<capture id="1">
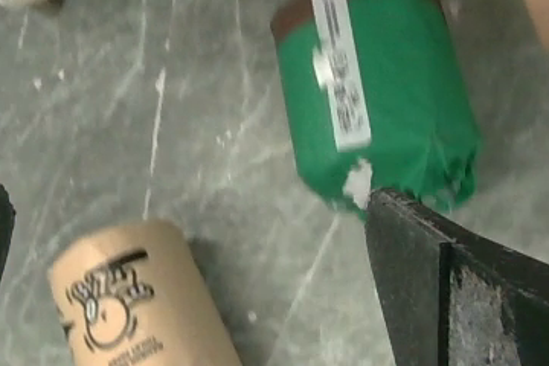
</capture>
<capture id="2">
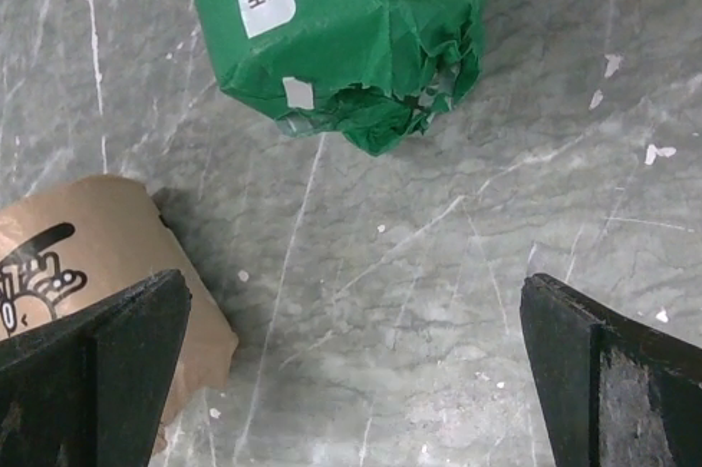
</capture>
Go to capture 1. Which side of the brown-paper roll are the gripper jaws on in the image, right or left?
Right.
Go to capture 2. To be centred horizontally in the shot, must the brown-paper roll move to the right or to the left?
Right.
